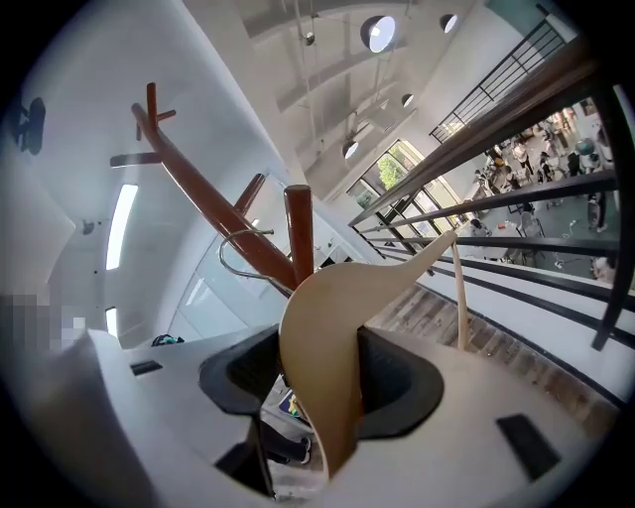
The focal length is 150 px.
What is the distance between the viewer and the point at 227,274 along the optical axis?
83.13 inches

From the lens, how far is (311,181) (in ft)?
15.74

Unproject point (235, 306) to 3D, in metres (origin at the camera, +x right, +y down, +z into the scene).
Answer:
(-1.375, 0.864, 2.179)

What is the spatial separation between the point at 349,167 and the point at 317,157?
117.6 centimetres

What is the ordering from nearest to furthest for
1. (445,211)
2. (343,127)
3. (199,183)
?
(199,183), (445,211), (343,127)

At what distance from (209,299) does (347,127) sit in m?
6.18

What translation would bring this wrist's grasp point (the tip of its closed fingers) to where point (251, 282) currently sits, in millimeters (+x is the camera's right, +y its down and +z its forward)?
(-1041, 395, 2042)

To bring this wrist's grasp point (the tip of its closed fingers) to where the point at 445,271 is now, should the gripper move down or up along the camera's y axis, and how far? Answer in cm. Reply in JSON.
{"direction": "down", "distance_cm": 10.1}

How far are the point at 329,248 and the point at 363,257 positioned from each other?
232.2cm

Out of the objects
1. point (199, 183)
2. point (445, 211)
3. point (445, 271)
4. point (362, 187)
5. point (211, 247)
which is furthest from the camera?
point (362, 187)

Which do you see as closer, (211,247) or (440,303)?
(440,303)

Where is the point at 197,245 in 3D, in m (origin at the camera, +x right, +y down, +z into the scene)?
(-1.934, -0.115, 1.994)

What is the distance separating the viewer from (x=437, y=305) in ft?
3.68

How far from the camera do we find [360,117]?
3344mm

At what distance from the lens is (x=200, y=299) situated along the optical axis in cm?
213.0

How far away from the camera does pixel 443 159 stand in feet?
1.06

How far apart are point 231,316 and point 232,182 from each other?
2135 millimetres

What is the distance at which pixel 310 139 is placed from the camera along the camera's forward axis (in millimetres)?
3546

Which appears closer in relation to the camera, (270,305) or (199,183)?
(199,183)

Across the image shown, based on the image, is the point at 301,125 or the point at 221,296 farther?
the point at 301,125

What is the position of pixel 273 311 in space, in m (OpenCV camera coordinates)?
(-0.734, 0.906, 2.200)

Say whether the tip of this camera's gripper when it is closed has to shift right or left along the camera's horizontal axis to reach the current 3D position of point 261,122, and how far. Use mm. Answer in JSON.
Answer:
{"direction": "left", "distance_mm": 507}

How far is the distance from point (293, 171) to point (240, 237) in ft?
7.70

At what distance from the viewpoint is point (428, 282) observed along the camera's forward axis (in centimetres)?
133.6

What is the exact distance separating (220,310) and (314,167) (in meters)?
4.88

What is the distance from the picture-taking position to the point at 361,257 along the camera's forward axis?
2122 millimetres

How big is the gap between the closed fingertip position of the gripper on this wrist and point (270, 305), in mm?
2346
